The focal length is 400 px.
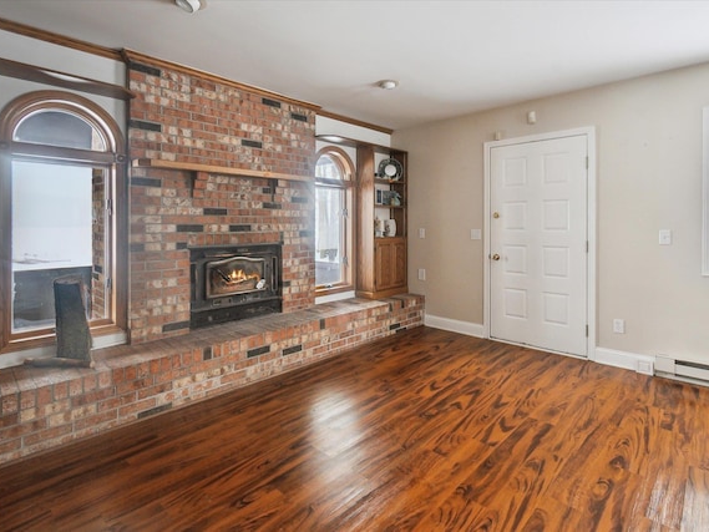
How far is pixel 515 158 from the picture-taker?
418 cm

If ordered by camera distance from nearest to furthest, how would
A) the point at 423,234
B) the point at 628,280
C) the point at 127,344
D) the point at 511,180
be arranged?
1. the point at 127,344
2. the point at 628,280
3. the point at 511,180
4. the point at 423,234

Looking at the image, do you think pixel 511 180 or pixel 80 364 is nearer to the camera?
pixel 80 364

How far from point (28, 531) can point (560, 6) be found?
3.68m

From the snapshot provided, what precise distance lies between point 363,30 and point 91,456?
3.02 m

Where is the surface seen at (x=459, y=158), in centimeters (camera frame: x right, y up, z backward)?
(122, 125, -467)

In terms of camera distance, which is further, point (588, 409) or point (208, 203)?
point (208, 203)

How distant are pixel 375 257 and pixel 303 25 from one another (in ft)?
8.95

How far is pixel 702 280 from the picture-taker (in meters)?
3.16

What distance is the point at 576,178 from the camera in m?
3.76

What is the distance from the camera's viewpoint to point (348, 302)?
4.65 metres

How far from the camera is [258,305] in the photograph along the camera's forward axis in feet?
12.8

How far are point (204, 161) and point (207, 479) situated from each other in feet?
7.83

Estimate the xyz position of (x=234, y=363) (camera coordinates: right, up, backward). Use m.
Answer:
(-0.93, -0.76, -3.17)

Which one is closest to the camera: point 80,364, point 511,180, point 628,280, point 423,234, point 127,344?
point 80,364

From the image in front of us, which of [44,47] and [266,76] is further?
[266,76]

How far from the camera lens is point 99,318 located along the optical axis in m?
3.01

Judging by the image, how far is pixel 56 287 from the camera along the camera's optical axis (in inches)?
100

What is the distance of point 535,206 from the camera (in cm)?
406

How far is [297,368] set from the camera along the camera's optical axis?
3.61 metres

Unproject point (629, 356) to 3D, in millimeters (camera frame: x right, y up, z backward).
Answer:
(2439, -805, -3533)

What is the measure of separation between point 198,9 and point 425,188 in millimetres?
3265

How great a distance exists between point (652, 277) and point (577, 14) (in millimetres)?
2243
